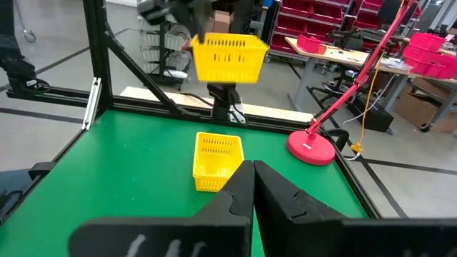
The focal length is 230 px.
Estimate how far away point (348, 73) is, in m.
3.362
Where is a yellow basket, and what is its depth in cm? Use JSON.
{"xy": [218, 154], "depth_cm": 61.1}
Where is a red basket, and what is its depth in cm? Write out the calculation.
Pixel: (290, 26)
Edges: (276, 22), (305, 29)
Size in pixels = √((305 - 276)² + (29 - 22)²) = 30 px
Physical size ≈ 49.5 cm
Distance from the camera = focal length · physical size / size in pixels = 230 · 49.5 / 30 = 379.5 cm
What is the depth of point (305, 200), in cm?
6.6
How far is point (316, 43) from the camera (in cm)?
222.0
